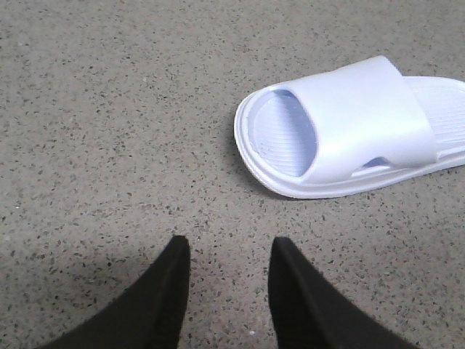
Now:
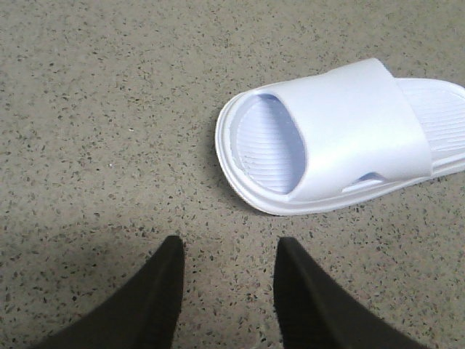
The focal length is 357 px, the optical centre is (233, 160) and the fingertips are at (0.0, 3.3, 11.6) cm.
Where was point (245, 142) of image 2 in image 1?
[261, 132]
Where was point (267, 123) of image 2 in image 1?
[281, 117]
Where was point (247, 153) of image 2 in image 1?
[263, 141]
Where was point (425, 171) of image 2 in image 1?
[430, 157]
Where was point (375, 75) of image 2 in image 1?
[382, 69]
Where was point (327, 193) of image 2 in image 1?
[337, 176]
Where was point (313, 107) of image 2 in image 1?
[324, 99]
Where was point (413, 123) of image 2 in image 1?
[417, 112]
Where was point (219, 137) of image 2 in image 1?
[238, 125]
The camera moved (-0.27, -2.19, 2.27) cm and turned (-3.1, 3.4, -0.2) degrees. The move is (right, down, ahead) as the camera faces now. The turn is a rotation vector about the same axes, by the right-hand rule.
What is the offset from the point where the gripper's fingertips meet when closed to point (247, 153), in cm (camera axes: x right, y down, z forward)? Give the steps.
In image 1: (263, 141)
Lens distortion: small
Corrected for the turn = (263, 141) rotated by (3.1, -3.4, 0.2) degrees = (242, 122)
Disparity in y = 122 - 153 = -31 px
Pixels from centre = 122 - 160 = -38 px
Depth = (focal length * move down - pixels from centre * move ahead) / disparity = (357 * (-2.19) - (-38) * 2.27) / (-31) = (-781.83 - (-86.26)) / (-31) = -695.57 / (-31) = 22.4 cm
Right of the camera = (x - centre x) * depth / focal length = (247 - 233) * 22.4 / 357 = 0.9 cm
Down from the camera = (y - centre y) * depth / focal length = (153 - 160) * 22.4 / 357 = -0.4 cm
From the fingertips = (right, down, depth) - fingertips = (0.9, -0.4, 22.4) - (0.0, 3.3, 11.6) = (0.9, -3.7, 10.8) cm
Would the fingertips close on that exact spot? no
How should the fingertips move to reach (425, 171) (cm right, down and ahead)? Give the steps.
In image 1: (430, 157)
Lens distortion: small
Corrected for the turn = (430, 157) rotated by (3.1, -3.4, 0.2) degrees = (404, 139)
Disparity in y = 139 - 171 = -32 px
Pixels from centre = 139 - 160 = -21 px
Depth = (focal length * move down - pixels from centre * move ahead) / disparity = (357 * (-2.19) - (-21) * 2.27) / (-32) = (-781.83 - (-47.67)) / (-32) = -734.16 / (-32) = 22.9 cm
Right of the camera = (x - centre x) * depth / focal length = (425 - 233) * 22.9 / 357 = 12.3 cm
Down from the camera = (y - centre y) * depth / focal length = (171 - 160) * 22.9 / 357 = 0.7 cm
From the fingertips = (right, down, depth) - fingertips = (12.3, 0.7, 22.9) - (0.0, 3.3, 11.6) = (12.3, -2.6, 11.3) cm
Would the fingertips close on that exact spot? no
